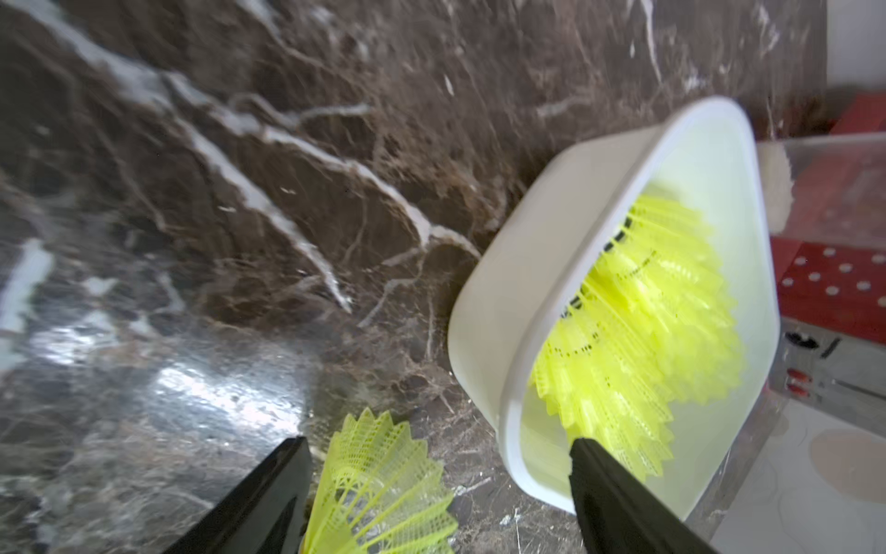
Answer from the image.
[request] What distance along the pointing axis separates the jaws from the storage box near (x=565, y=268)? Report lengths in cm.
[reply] 2.8 cm
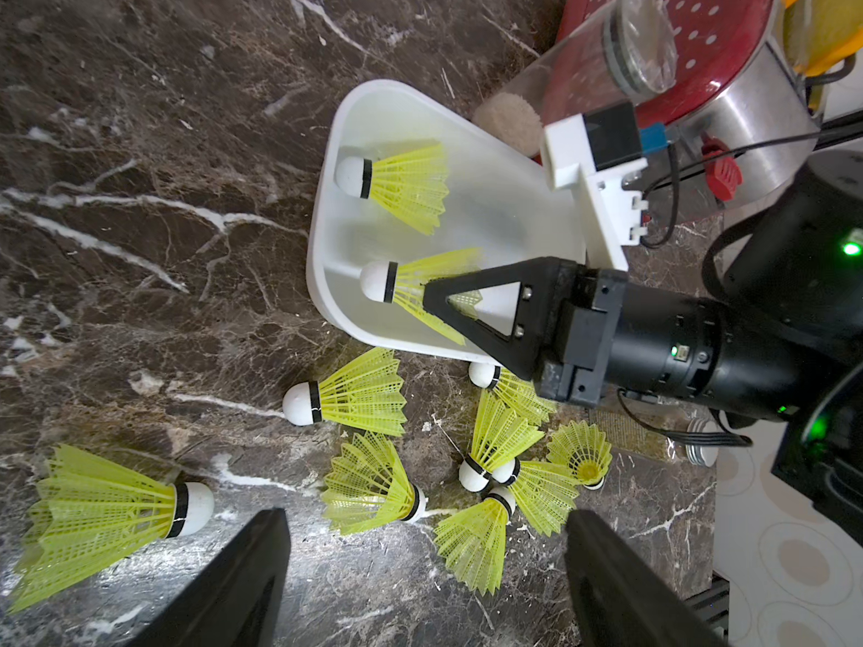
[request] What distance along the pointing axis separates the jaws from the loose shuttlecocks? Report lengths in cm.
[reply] 13.3 cm
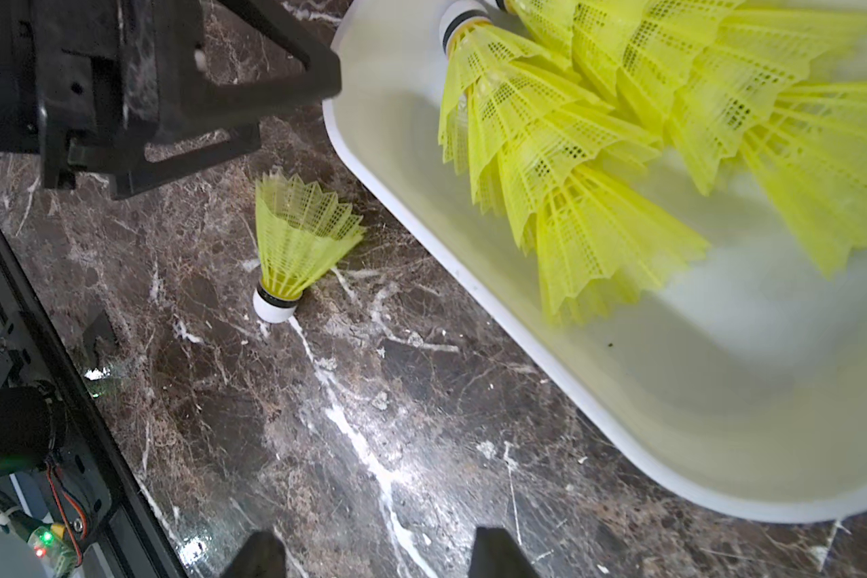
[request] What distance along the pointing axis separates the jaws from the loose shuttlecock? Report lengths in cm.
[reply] 19.0 cm
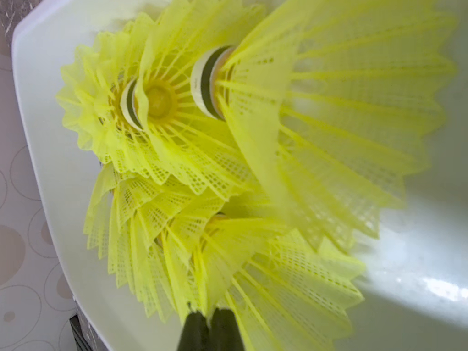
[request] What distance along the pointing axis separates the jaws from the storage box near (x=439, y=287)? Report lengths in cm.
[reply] 0.7 cm
